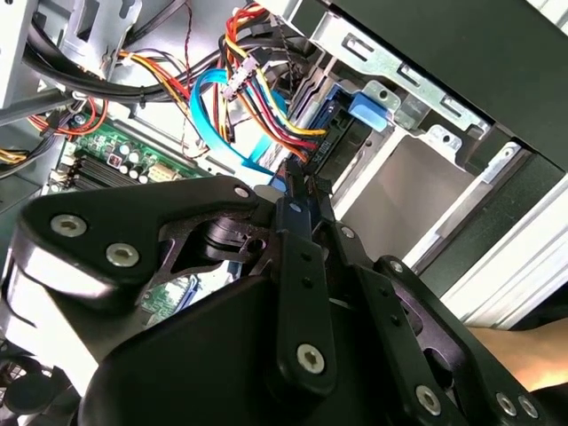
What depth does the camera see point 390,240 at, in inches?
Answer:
around 9.4 in
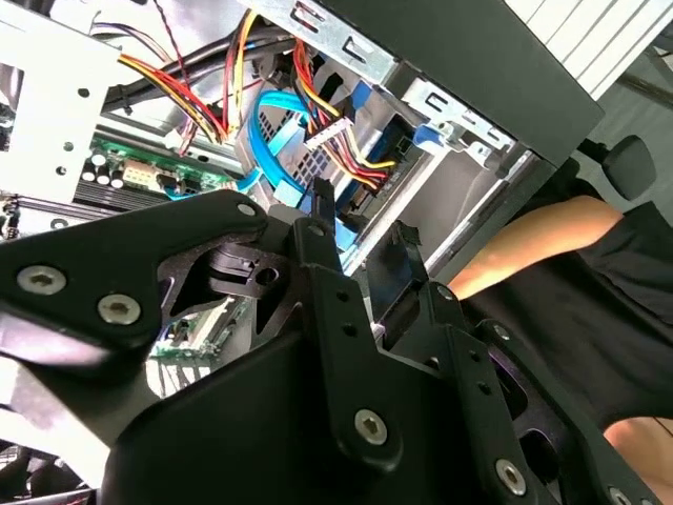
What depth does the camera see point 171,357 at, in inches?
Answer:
around 18.7 in
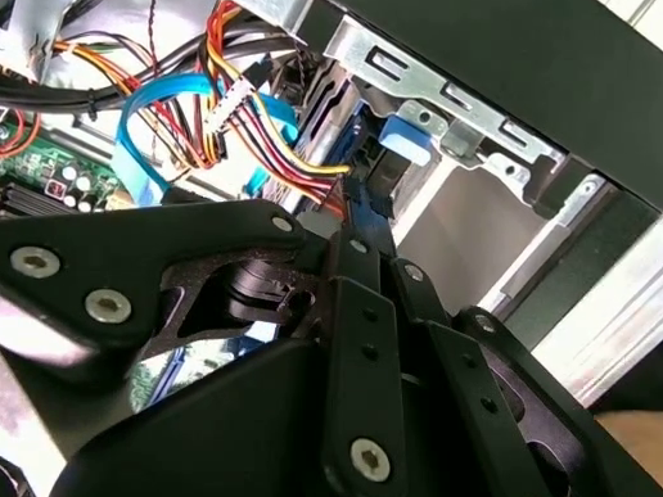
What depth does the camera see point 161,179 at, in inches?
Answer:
around 4.9 in
